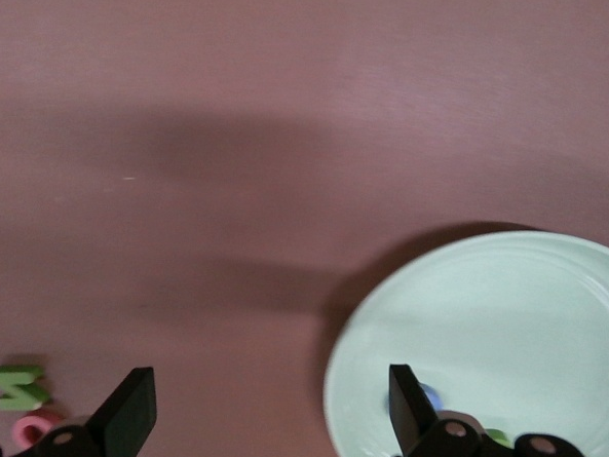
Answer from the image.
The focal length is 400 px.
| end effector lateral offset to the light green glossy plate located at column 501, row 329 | Right by 0.13 m |
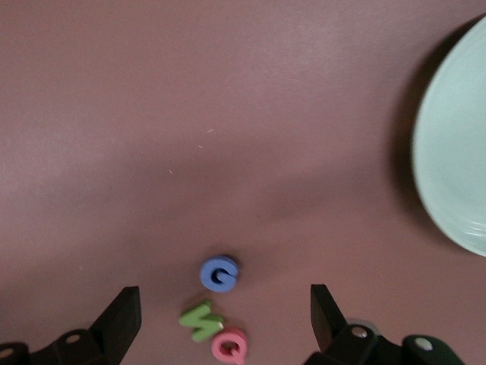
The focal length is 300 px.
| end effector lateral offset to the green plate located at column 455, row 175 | Right by 0.18 m |
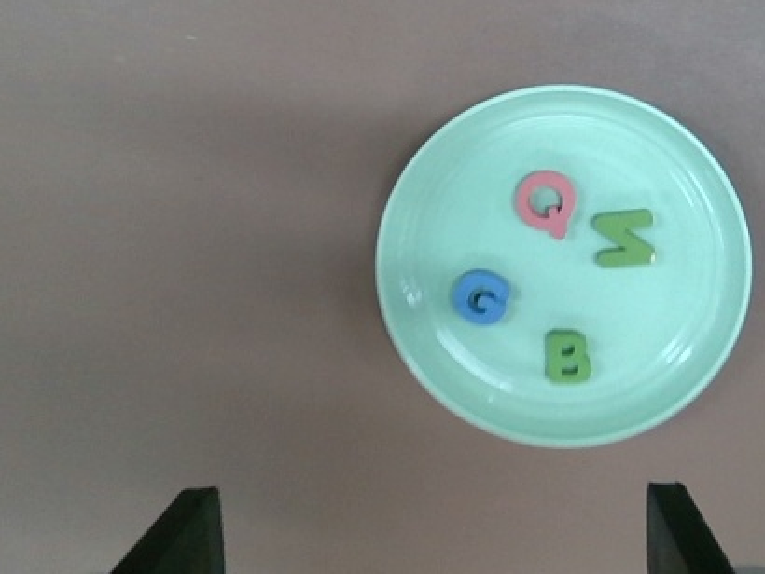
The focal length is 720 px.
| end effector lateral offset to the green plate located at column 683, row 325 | Right by 0.13 m |
